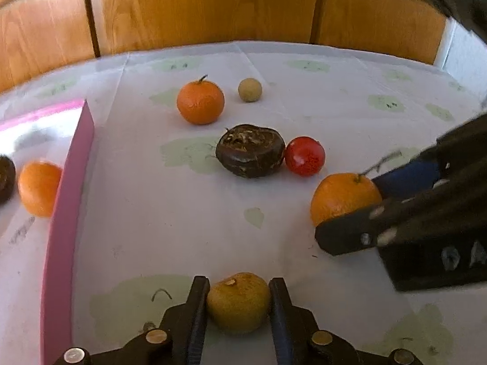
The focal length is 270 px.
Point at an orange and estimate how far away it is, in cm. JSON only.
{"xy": [200, 100], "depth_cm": 20.3}
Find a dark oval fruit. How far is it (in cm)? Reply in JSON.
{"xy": [250, 150], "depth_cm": 16.8}
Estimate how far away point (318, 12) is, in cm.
38.2
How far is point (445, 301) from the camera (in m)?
0.122
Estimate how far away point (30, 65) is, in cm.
31.8
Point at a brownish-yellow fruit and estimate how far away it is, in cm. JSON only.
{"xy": [238, 303], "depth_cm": 9.8}
